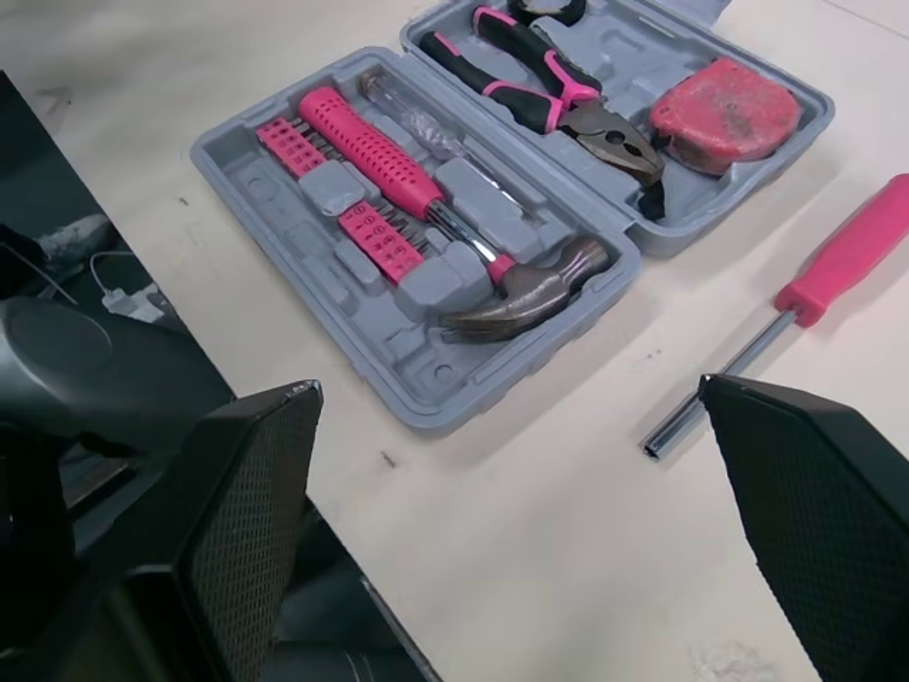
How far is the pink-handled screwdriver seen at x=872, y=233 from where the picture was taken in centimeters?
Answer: 22.8 cm
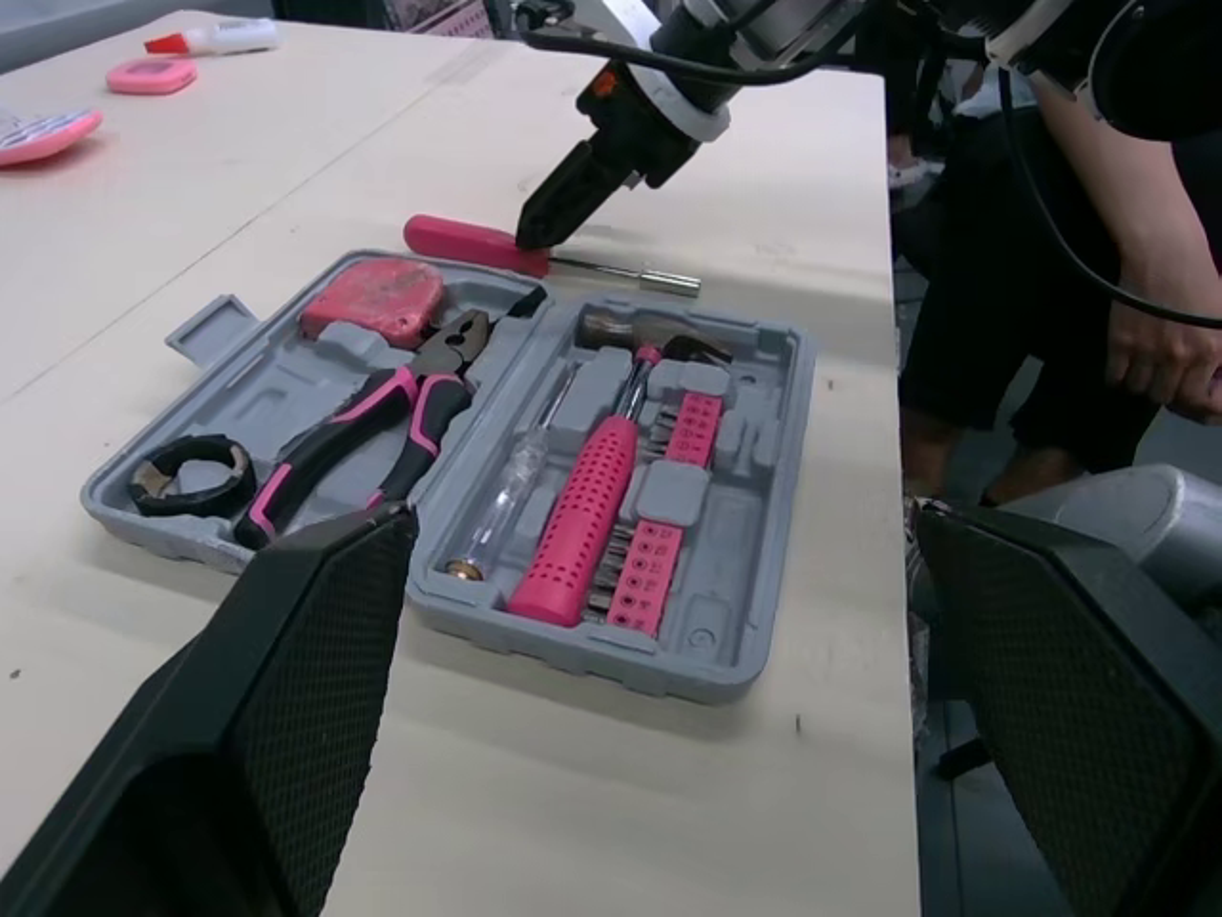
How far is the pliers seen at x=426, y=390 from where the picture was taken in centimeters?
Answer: 31.1 cm
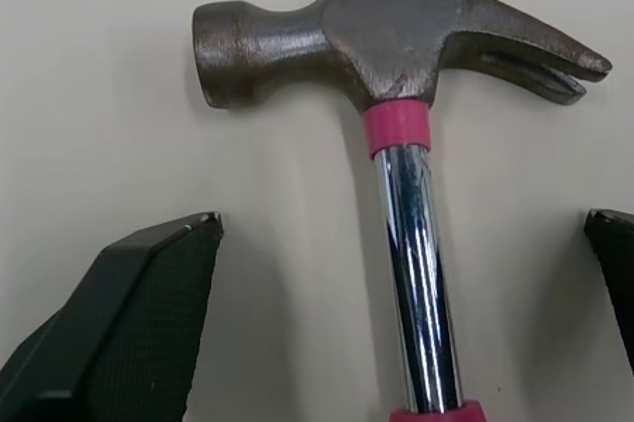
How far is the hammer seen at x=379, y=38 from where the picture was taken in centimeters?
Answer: 9.7 cm
